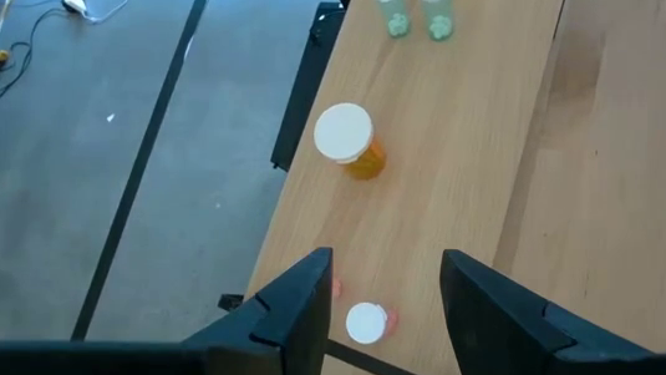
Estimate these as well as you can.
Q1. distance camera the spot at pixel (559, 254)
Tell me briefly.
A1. Somewhere near 41.5cm.

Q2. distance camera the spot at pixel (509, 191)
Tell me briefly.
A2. Somewhere near 31.2cm.

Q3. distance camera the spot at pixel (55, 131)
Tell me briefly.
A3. Somewhere near 186.6cm.

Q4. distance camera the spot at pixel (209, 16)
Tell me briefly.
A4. Somewhere near 176.8cm.

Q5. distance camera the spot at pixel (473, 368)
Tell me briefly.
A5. Somewhere near 8.3cm.

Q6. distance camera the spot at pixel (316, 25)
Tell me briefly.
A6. Somewhere near 106.8cm.

